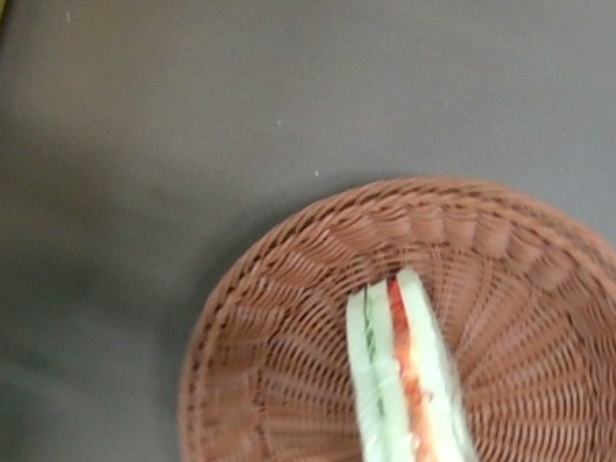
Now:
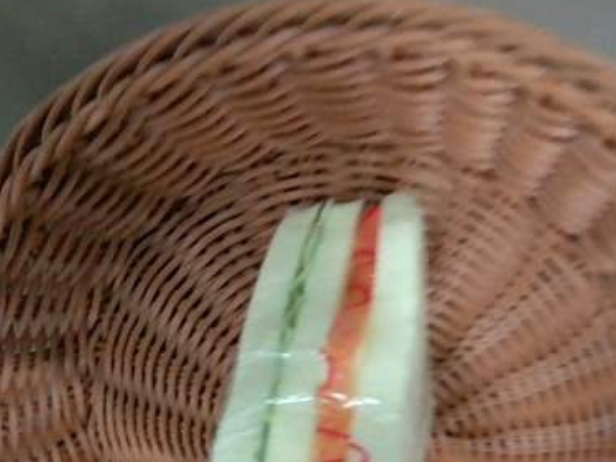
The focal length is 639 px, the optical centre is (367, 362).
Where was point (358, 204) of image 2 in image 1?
[384, 281]
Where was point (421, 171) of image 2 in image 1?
[410, 253]
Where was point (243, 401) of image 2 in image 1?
[364, 392]
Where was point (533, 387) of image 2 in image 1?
[509, 346]
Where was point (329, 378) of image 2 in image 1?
[401, 368]
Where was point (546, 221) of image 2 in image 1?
[484, 256]
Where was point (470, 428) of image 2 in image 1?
[483, 380]
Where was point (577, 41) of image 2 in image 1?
[468, 161]
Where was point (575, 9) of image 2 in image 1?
[461, 146]
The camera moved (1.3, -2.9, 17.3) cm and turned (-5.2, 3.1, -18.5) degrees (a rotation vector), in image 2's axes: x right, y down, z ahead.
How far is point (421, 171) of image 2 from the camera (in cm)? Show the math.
Same point in image 1: (410, 253)
Lens distortion: small
Without the rotation = (410, 253) rotated by (5.2, -3.1, 18.5) degrees = (419, 208)
Shift in y = 208 - 171 = 37 px
Pixels from centre = 208 - 362 = -154 px
Depth = (focal length × move down - pixels from centre × move ahead) / shift = (639 × (-2.9) - (-154) × 17.3) / 37 = (-1853.1 - (-2664.2)) / 37 = 811.1 / 37 = 21.9 cm
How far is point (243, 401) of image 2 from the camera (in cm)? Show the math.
Same point in image 1: (364, 392)
Lens distortion: small
Without the rotation = (364, 392) rotated by (5.2, -3.1, 18.5) degrees = (330, 327)
Shift in x = 330 - 243 = 87 px
Pixels from centre = 330 - 367 = -37 px
Depth = (focal length × move right - pixels from centre × move ahead) / shift = (639 × 1.3 - (-37) × 17.3) / 87 = (830.7 - (-640.1)) / 87 = 1470.8 / 87 = 16.9 cm
